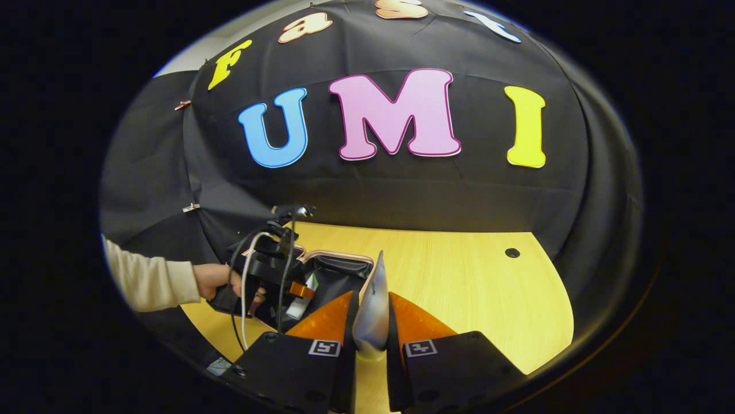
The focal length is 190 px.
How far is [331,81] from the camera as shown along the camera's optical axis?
0.39 metres

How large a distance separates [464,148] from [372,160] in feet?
0.90

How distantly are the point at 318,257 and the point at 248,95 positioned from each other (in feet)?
2.25

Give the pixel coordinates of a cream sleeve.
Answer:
(146, 282)

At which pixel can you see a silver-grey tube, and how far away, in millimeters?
(373, 313), 98 millimeters

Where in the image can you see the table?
[459, 287]

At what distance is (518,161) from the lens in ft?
1.28

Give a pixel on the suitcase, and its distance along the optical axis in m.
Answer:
(339, 267), 0.491 m

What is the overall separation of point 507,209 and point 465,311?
0.41 meters

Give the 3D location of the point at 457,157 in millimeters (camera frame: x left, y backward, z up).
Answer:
(-252, -452, 176)

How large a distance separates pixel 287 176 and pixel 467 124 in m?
0.62

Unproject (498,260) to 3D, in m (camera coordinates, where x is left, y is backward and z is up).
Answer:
(-0.403, -0.444, -0.168)

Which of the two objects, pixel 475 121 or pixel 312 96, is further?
pixel 312 96

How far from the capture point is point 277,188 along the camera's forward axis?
26.03 inches

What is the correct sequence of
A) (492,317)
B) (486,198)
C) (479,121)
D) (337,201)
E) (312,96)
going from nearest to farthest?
1. (492,317)
2. (479,121)
3. (312,96)
4. (486,198)
5. (337,201)

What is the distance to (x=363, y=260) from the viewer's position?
0.47 meters

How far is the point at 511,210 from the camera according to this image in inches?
19.40

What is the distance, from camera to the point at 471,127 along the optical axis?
38.8 cm

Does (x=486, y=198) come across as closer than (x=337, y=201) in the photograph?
Yes

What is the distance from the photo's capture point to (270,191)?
679mm

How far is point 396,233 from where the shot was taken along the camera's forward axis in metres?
0.70
